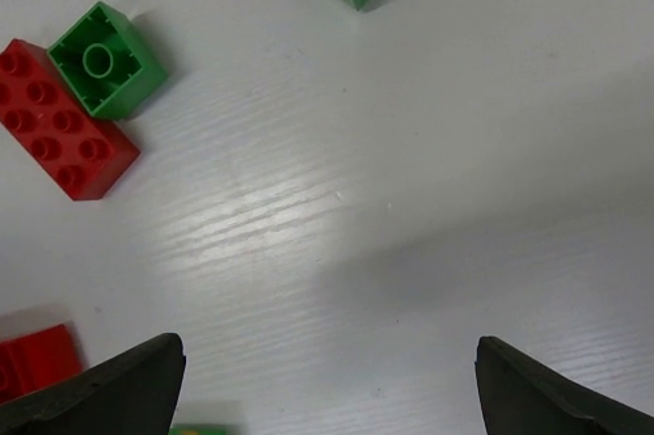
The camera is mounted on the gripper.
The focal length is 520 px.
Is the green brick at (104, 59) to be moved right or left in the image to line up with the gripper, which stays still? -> Right.
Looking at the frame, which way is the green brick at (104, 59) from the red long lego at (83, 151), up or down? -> Up.
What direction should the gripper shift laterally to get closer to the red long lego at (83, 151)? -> Left.
